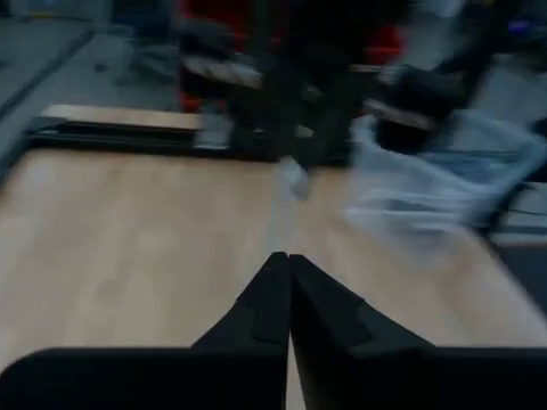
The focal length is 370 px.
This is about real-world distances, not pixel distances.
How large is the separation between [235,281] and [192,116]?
446 millimetres

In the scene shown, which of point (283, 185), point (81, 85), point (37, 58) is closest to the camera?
point (283, 185)

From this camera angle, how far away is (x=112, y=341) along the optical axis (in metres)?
0.352

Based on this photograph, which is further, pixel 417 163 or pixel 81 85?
pixel 81 85

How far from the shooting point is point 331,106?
229 mm

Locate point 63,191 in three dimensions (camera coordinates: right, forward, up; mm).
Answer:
(-308, 522, 19)

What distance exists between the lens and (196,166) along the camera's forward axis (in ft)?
2.066

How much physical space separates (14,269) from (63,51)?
3.659 metres

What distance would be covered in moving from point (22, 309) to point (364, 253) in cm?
41.4

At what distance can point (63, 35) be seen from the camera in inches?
143.82

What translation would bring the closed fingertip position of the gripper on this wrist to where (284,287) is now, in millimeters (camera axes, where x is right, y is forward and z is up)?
(-2, -28, 2)

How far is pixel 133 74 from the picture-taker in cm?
308.2

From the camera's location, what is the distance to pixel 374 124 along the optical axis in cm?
28.0

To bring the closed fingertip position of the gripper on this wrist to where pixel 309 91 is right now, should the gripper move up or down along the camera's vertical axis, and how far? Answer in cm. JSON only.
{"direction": "up", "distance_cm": 9.1}

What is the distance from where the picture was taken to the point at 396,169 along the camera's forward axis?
46.6 centimetres

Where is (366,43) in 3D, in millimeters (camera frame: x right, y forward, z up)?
(59, 239, 103)

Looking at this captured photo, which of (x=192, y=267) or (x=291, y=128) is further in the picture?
(x=192, y=267)

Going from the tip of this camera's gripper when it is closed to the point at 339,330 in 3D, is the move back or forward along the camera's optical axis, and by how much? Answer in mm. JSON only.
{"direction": "back", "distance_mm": 46}

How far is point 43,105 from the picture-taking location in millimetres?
2422

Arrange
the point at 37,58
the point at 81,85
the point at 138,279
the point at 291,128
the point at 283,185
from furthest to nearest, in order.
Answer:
1. the point at 37,58
2. the point at 81,85
3. the point at 283,185
4. the point at 138,279
5. the point at 291,128

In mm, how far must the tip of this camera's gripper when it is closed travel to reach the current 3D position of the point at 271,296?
34

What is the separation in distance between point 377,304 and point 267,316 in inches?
16.09

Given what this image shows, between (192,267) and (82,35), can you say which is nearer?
(192,267)

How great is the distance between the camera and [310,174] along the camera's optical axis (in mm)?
216

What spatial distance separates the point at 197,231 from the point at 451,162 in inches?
17.02

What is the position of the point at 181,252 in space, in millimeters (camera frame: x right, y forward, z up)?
(-117, 463, -60)

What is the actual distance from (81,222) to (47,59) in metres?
3.376
